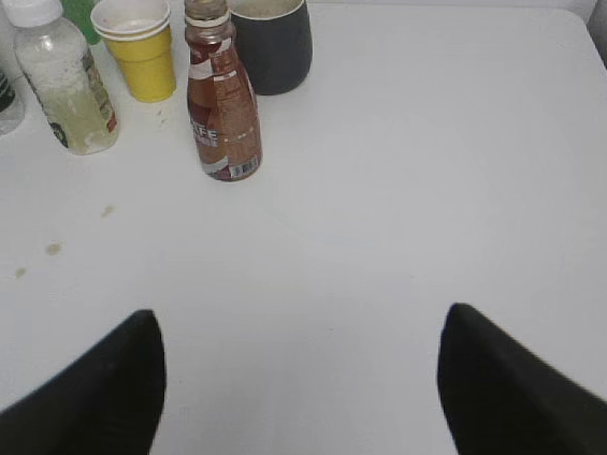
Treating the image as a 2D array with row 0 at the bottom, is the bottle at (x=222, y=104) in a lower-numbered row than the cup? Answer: Yes.
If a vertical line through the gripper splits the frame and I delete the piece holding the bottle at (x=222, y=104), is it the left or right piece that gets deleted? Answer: Left.
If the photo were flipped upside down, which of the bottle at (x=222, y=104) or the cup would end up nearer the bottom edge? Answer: The cup.
